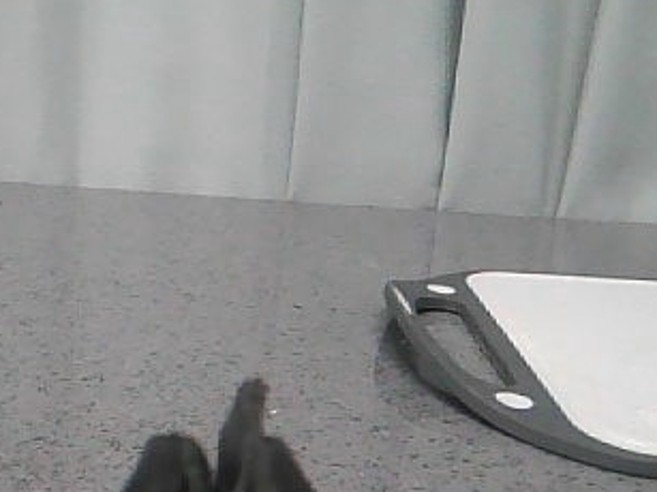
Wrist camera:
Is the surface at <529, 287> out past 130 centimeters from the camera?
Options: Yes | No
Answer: No
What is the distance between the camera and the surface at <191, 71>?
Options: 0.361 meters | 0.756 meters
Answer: 0.756 meters
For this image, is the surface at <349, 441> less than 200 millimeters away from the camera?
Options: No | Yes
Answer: No
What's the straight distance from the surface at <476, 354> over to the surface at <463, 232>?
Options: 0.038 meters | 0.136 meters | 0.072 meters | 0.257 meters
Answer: 0.257 meters
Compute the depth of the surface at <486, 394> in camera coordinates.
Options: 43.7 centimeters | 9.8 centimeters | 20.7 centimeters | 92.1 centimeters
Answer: 43.7 centimeters
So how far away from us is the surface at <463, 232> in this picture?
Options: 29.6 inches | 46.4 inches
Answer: 29.6 inches
